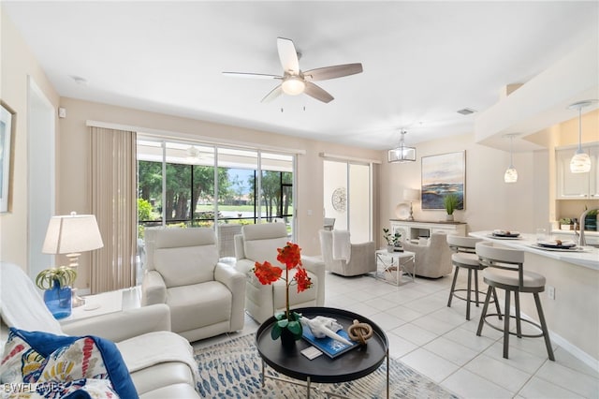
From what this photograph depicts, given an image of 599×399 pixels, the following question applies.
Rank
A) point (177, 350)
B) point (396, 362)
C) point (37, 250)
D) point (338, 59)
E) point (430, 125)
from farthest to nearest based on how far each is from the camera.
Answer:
point (430, 125) > point (37, 250) > point (338, 59) > point (396, 362) > point (177, 350)

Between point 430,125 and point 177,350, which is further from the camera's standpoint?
point 430,125

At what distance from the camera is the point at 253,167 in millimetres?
5230

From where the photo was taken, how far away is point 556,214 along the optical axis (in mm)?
4125

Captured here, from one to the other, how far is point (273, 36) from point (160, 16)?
851 millimetres

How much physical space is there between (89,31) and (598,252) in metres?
4.55

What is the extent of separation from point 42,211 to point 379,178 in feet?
21.5

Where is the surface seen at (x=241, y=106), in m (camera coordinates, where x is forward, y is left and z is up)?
(3.84, 0.84, 1.33)

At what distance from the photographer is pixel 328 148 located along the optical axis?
621cm

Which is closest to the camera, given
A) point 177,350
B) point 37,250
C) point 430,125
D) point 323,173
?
point 177,350

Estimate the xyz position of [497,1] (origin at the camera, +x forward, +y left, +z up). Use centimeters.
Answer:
(182, -134, 134)

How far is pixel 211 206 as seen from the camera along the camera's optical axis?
4.70 metres

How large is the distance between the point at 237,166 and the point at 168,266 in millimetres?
2634

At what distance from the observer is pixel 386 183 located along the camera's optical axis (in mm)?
7031

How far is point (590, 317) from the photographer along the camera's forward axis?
7.22 feet

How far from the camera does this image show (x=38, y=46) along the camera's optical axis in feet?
7.77

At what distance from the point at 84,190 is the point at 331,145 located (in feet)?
15.3

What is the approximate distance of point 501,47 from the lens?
2340 millimetres

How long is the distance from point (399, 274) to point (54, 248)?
4104 mm

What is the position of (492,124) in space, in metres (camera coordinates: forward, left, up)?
(3.22, -2.31, 0.90)

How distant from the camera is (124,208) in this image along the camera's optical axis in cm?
385

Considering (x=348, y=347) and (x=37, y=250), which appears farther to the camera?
(x=37, y=250)

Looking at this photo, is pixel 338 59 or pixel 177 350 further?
pixel 338 59
